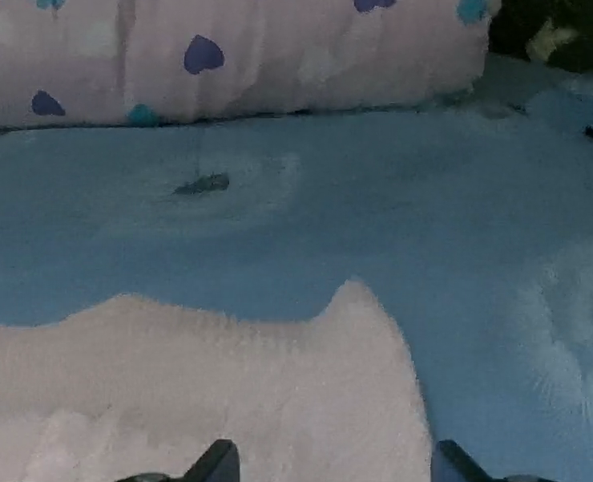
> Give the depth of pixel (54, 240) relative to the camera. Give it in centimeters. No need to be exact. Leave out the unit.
43
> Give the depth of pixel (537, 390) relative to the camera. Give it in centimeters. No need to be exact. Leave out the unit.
25
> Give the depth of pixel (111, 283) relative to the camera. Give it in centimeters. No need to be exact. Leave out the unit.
37
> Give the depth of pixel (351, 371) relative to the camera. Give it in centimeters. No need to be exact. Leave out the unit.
25
